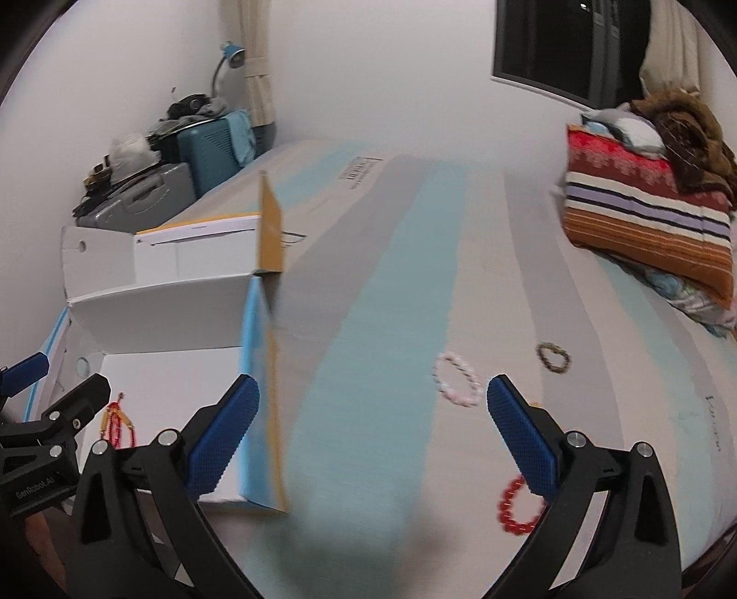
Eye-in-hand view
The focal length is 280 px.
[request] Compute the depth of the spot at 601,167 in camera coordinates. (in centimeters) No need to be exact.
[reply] I'd estimate 58 cm.
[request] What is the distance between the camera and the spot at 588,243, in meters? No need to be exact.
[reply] That's 0.67 m.
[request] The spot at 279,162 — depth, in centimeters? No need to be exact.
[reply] Estimated at 98 cm.
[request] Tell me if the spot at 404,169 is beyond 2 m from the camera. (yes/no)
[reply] no
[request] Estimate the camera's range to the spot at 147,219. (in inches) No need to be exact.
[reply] Maybe 27 in.
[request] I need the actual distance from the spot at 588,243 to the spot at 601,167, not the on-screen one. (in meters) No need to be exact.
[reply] roughly 0.25 m
